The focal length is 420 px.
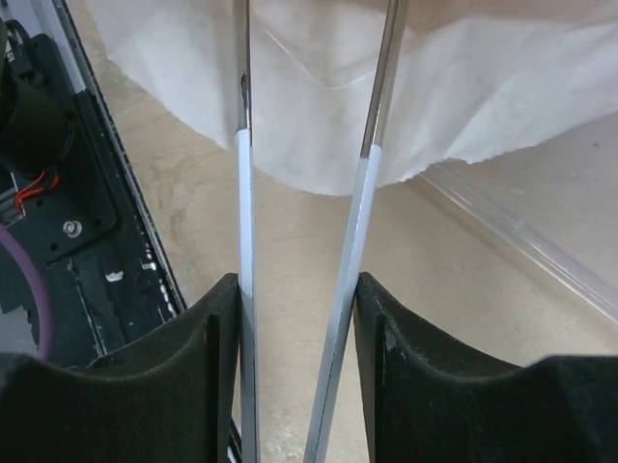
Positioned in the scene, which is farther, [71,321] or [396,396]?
[71,321]

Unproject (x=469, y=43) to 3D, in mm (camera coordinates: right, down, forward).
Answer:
(64, -74, 166)

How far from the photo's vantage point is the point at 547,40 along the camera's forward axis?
0.167 meters

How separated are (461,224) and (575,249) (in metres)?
0.071

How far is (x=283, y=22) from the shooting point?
175 millimetres

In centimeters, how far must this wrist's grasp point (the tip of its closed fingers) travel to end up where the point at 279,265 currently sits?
14.7

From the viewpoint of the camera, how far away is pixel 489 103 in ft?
0.554

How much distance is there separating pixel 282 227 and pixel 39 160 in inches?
7.69

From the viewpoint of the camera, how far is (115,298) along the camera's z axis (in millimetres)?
307

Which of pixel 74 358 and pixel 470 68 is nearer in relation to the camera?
pixel 470 68

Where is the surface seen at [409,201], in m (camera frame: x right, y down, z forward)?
(0.069, -0.021, 0.289)

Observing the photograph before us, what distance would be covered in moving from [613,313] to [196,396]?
27.0 cm

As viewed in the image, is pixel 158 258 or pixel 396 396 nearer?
pixel 396 396

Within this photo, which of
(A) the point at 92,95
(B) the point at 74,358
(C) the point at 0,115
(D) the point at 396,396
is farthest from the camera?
(A) the point at 92,95

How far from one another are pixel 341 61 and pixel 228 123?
0.053 m

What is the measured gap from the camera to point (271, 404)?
0.276m

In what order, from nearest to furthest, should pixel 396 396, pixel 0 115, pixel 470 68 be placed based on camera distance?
1. pixel 396 396
2. pixel 470 68
3. pixel 0 115

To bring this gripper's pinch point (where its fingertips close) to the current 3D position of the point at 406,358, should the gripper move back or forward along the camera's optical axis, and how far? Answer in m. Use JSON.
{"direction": "back", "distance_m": 0.072}

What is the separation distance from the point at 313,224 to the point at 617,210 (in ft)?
0.643

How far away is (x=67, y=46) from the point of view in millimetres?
365

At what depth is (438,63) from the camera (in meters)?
0.167

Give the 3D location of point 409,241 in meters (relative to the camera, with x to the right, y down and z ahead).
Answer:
(0.068, 0.007, 0.284)

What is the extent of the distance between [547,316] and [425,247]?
0.085 m

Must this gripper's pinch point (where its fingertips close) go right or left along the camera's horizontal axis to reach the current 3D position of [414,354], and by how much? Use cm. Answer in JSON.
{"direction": "right", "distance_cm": 2.4}

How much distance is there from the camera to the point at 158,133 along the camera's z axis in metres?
0.334

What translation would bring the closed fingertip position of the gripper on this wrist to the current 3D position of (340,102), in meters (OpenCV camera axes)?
(0.017, -0.070, 0.021)

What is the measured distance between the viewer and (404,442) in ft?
0.257
